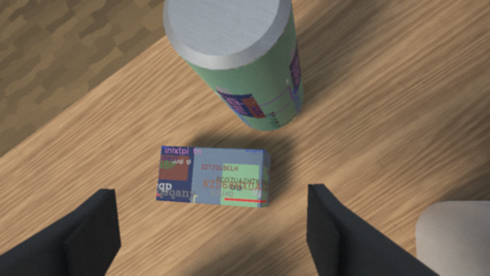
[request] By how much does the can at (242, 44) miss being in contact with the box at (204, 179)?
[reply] ~1.7 cm
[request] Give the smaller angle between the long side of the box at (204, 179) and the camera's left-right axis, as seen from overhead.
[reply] ~4°
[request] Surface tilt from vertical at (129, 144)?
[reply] ~90°
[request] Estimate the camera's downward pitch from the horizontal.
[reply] ~75°
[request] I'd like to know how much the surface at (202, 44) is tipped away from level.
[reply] ~0°
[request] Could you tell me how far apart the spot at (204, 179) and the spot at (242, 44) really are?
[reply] ~11.9 cm
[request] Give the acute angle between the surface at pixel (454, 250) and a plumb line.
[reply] ~0°
